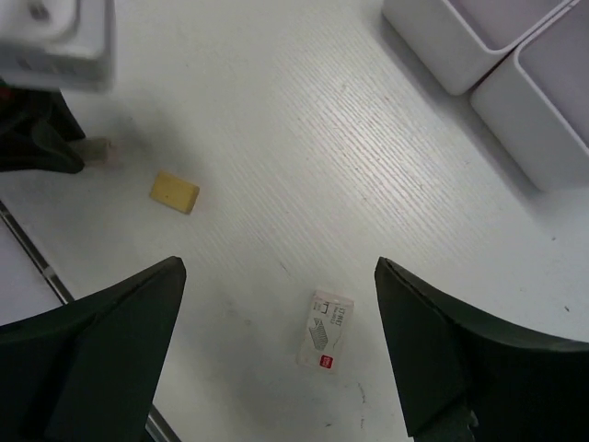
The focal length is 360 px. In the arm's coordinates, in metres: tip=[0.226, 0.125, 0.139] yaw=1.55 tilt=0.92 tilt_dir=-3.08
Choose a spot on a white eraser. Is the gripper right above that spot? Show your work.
White eraser: at (329, 317)
Where the gripper would land: (304, 252)
Offset right in the picture: about 0.020 m
Offset up in the picture: about -0.046 m
Picture right, in the arm's axes = (cos(yaw), sin(yaw)) = (cos(1.55), sin(1.55)) = (0.021, 1.000)
Picture up, in the arm's axes = (-sin(yaw), cos(yaw)) = (-1.000, 0.021)
Move = offset right * picture right + offset up * picture up = 0.020 * (0.021, 1.000) + (-0.046) * (-1.000, 0.021) = (0.046, 0.019) m
Target = tip + move = (0.226, 0.125) + (0.046, 0.019) = (0.272, 0.144) m
Length of the move = sqrt(0.046^2 + 0.019^2) = 0.050 m
Lined up (within 0.02 m)? 0.050 >= 0.02, so no
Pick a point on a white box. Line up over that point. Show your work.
White box: at (461, 37)
Where the gripper would land: (304, 252)
Offset right in the picture: about 0.095 m
Offset up in the picture: about 0.129 m
Picture right, in the arm's axes = (cos(yaw), sin(yaw)) = (cos(1.55), sin(1.55)) = (0.021, 1.000)
Picture up, in the arm's axes = (-sin(yaw), cos(yaw)) = (-1.000, 0.021)
Move = offset right * picture right + offset up * picture up = 0.095 * (0.021, 1.000) + 0.129 * (-1.000, 0.021) = (-0.127, 0.098) m
Target = tip + move = (0.226, 0.125) + (-0.127, 0.098) = (0.099, 0.223) m
Length of the move = sqrt((-0.127)^2 + 0.098^2) = 0.160 m
Lined up already (within 0.02 m)? 0.160 >= 0.02, so no
